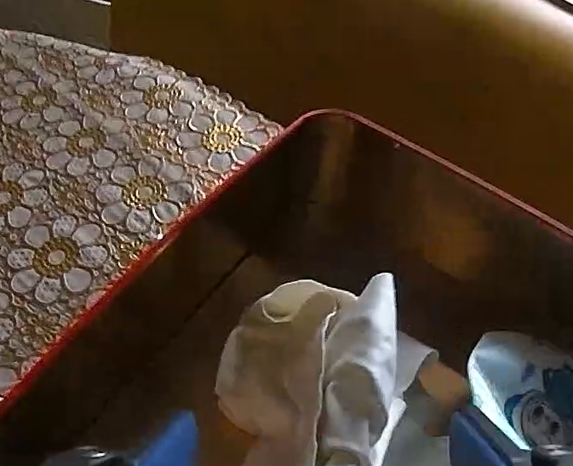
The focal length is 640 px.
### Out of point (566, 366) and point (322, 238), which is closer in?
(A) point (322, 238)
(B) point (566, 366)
B

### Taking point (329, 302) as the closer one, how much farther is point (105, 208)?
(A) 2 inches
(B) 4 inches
B

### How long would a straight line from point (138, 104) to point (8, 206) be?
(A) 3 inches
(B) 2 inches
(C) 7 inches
A

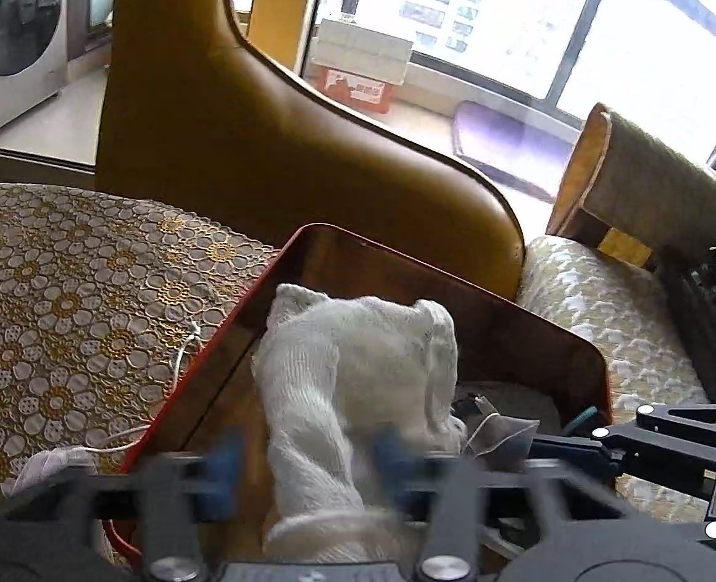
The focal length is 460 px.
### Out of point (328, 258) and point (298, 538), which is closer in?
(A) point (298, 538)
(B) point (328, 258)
A

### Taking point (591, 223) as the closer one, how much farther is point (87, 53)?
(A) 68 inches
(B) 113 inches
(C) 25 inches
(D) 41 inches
D

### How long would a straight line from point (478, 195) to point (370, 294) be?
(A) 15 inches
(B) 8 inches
A

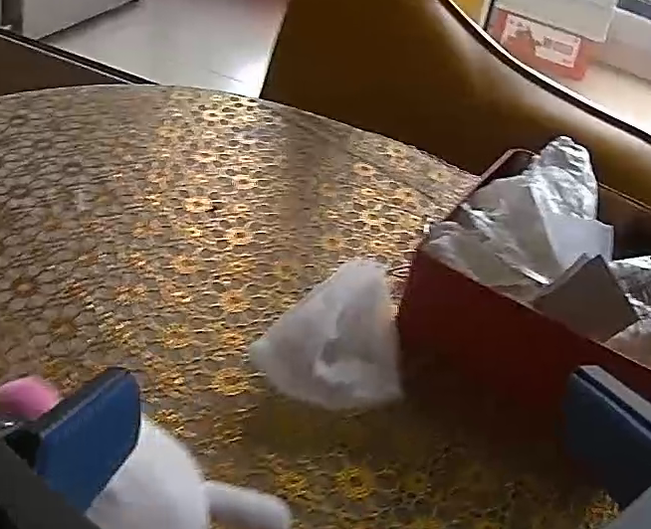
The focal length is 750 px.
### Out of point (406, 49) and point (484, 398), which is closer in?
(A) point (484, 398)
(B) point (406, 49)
A

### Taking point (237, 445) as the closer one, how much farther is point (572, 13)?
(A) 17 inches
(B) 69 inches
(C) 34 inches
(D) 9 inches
B

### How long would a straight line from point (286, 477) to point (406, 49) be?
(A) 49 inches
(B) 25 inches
B

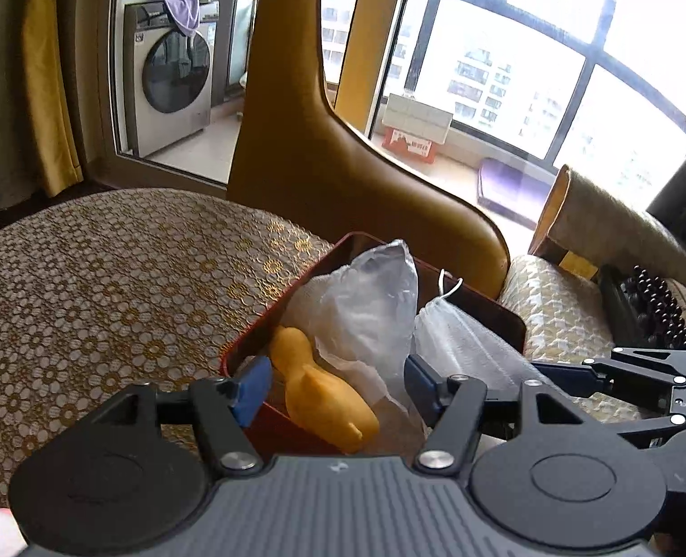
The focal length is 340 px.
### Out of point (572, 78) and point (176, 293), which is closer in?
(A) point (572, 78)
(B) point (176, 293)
B

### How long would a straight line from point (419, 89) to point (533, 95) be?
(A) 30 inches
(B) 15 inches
A

